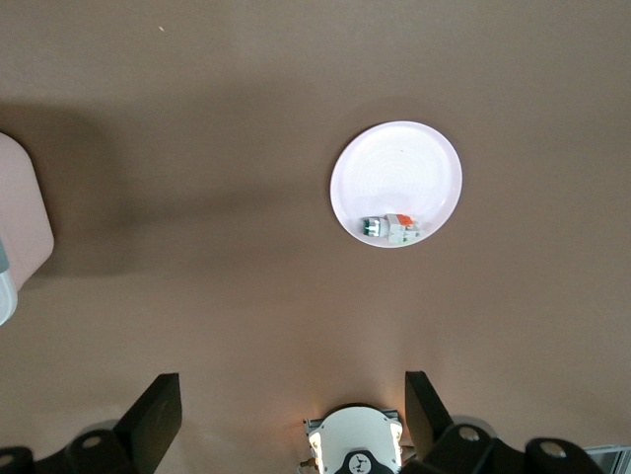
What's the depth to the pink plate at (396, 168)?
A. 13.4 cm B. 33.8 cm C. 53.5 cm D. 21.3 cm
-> C
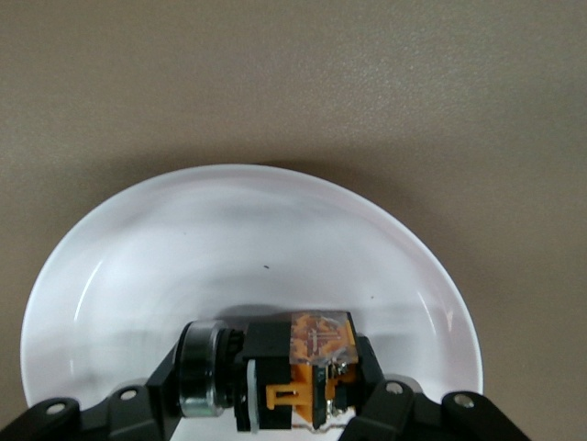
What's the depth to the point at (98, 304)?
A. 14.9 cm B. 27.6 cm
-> A
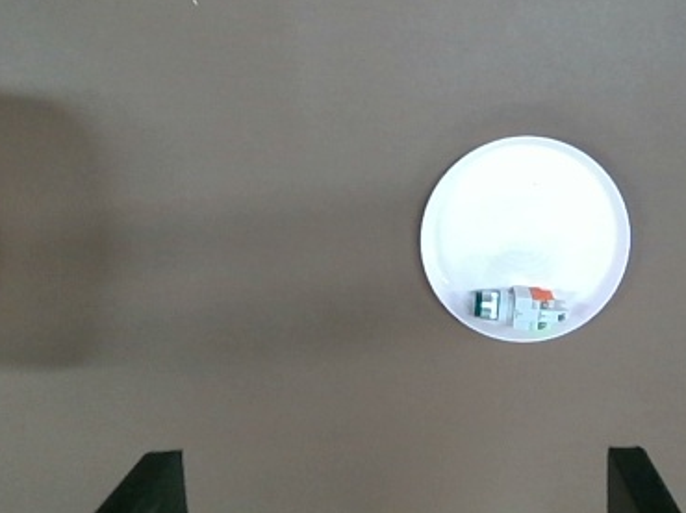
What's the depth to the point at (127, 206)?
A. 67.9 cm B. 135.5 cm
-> A
